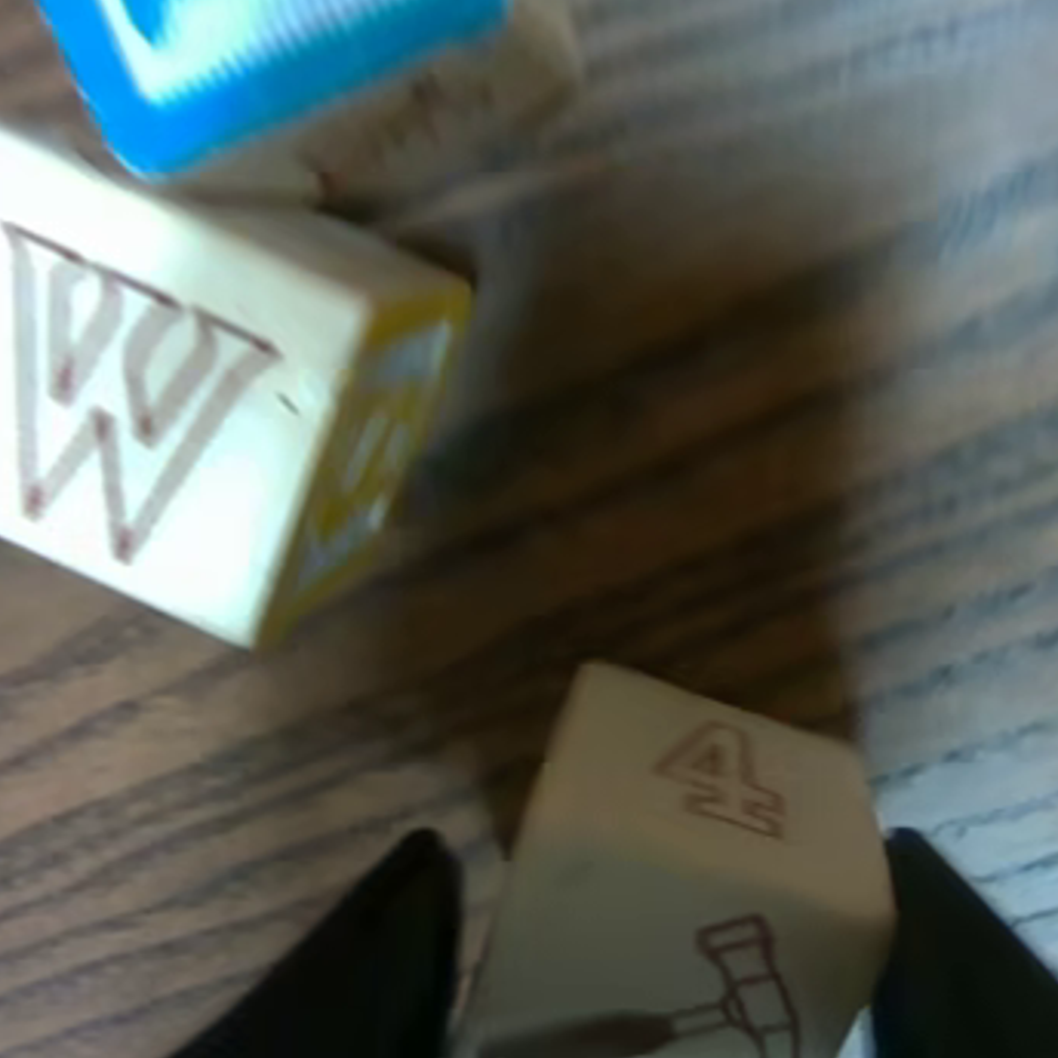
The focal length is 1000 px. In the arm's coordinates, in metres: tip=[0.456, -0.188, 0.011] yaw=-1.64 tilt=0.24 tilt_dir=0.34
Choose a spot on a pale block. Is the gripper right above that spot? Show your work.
Pale block: at (278, 84)
Going straight down, the gripper lands at: (636, 884)
Error right in the picture: about -0.022 m
Error up in the picture: about 0.068 m
Picture right, in the arm's axes = (cos(yaw), sin(yaw)) = (cos(-1.64), sin(-1.64)) = (-0.069, -0.998)
Picture up, in the arm's axes = (-sin(yaw), cos(yaw)) = (0.998, -0.069)
Move = error right * picture right + error up * picture up = -0.022 * (-0.069, -0.998) + 0.068 * (0.998, -0.069) = (0.069, 0.017) m
Target = tip + move = (0.456, -0.188) + (0.069, 0.017) = (0.525, -0.171) m
Distance to move = sqrt(0.069^2 + 0.017^2) = 0.071 m
Lined up (within 0.02 m)? 0.071 >= 0.02, so no
